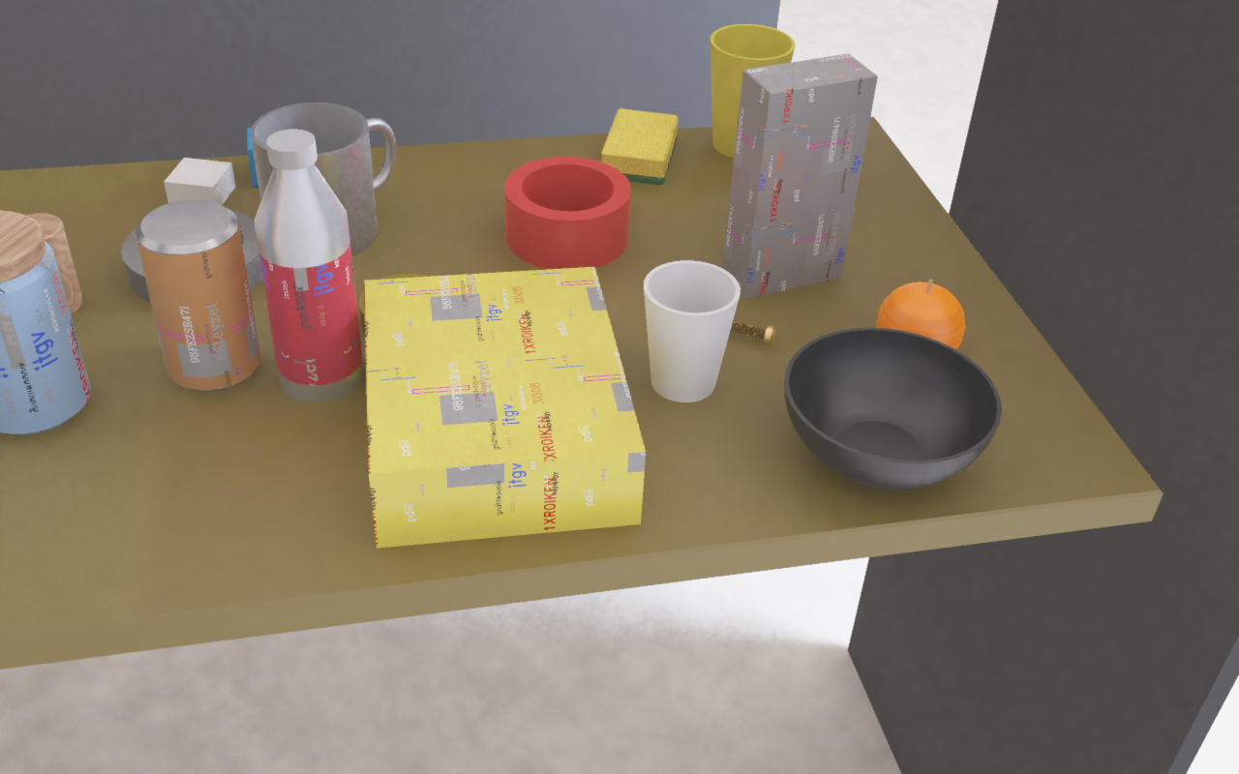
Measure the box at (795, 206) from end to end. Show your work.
Actual size ~ 18.4 cm
Opposite edges: (787, 289), (812, 59)
Size in pixels = sqrt((812 - 787)**2 + (289 - 59)**2) = 231 px
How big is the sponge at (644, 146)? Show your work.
Actual size ~ 6.2 cm
Opposite edges: (605, 142), (673, 150)
Size in pixels = sqrt((673 - 605)**2 + (150 - 142)**2) = 68 px
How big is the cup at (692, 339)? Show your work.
Actual size ~ 10.1 cm
Opposite edges: (692, 260), (692, 401)
Size in pixels = 401 - 260 = 141 px
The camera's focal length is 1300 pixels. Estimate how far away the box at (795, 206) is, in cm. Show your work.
Distance = focal length * actual size / size in pixels = 1300 * 18.4 / 231 = 103.5 cm
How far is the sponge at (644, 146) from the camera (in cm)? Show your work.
Distance = focal length * actual size / size in pixels = 1300 * 6.2 / 68 = 118.5 cm
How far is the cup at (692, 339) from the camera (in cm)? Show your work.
Distance = focal length * actual size / size in pixels = 1300 * 10.1 / 141 = 93.1 cm
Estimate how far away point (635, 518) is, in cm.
82.6
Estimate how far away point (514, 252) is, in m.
1.069
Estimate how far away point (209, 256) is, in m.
0.849
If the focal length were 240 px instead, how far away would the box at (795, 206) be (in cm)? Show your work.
Distance = focal length * actual size / size in pixels = 240 * 18.4 / 231 = 19.1 cm
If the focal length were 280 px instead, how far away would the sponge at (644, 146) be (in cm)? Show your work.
Distance = focal length * actual size / size in pixels = 280 * 6.2 / 68 = 25.5 cm
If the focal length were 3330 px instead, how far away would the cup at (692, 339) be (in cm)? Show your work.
Distance = focal length * actual size / size in pixels = 3330 * 10.1 / 141 = 238.5 cm
